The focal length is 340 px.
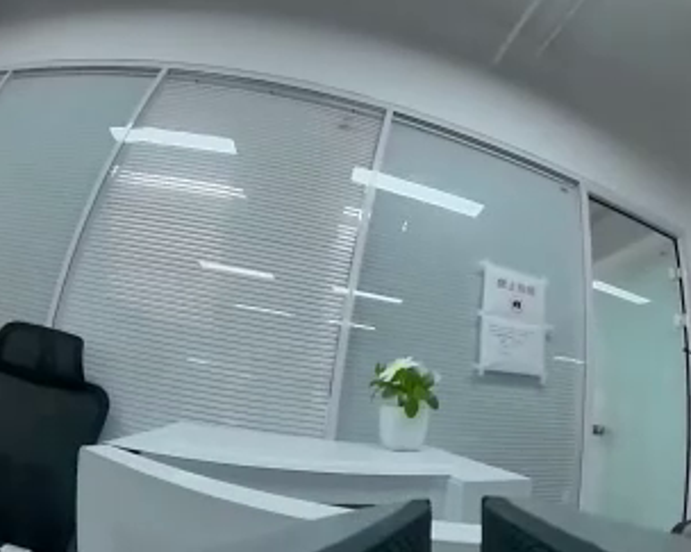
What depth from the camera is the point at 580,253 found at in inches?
59.08

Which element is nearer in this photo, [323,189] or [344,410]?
[344,410]

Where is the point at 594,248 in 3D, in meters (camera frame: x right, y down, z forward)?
(1.361, -0.204, 1.593)

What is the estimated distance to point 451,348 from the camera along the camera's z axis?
1.265m

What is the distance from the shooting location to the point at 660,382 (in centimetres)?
136.9

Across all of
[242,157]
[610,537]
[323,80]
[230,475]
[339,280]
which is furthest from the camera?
[323,80]

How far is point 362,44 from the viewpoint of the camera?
5.817ft

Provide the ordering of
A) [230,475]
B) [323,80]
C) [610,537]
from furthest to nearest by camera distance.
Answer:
1. [323,80]
2. [230,475]
3. [610,537]

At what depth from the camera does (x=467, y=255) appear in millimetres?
1412

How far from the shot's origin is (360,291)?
1.306 metres

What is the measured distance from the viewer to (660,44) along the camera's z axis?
4.835ft

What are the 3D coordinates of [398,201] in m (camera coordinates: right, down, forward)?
(0.216, -0.322, 1.464)

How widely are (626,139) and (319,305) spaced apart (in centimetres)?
239.2

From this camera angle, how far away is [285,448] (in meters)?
0.428

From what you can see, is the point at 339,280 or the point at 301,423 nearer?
the point at 301,423

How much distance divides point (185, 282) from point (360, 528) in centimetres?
131.4

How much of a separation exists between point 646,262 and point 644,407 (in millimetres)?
962

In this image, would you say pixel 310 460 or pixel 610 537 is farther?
pixel 310 460

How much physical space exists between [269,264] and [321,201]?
33.1cm

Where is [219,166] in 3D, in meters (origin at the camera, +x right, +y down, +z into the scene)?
(-0.516, -0.439, 1.435)

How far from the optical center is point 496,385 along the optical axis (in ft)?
4.025

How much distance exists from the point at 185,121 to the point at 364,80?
843 mm

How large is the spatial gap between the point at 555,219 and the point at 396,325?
1.044 meters
